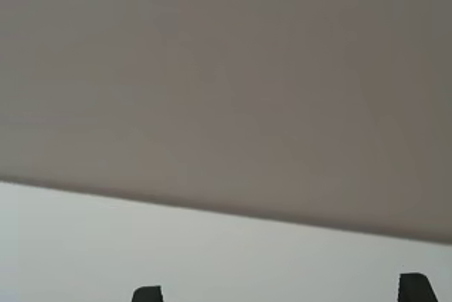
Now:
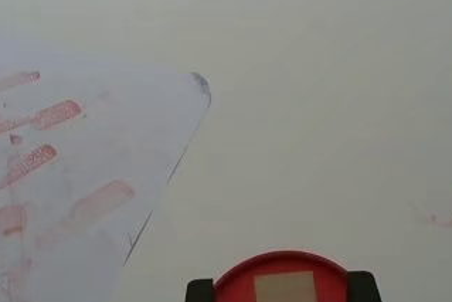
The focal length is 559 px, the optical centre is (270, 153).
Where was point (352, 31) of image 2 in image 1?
[334, 300]
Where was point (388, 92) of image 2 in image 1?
out of view
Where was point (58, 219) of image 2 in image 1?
out of view
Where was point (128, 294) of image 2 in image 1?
out of view
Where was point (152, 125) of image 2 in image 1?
out of view
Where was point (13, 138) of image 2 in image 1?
out of view
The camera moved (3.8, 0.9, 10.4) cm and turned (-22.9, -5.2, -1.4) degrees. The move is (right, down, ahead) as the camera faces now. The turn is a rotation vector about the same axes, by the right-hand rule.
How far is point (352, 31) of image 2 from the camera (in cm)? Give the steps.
Same point in image 1: (334, 300)
Lens distortion: small
Without the rotation = (334, 300) rotated by (22.9, 5.2, 1.4) degrees = (384, 75)
Disparity in y = 75 - 31 = 44 px
Pixels from centre = 75 - 153 = -78 px
Depth = (focal length * move down - pixels from centre * move ahead) / disparity = (559 * 0.9 - (-78) * 10.4) / 44 = (503.1 - (-811.2)) / 44 = 1314.3 / 44 = 29.9 cm
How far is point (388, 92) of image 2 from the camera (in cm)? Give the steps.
Same point in image 1: out of view, so can't triangulate
Depth ~ 27.0 cm
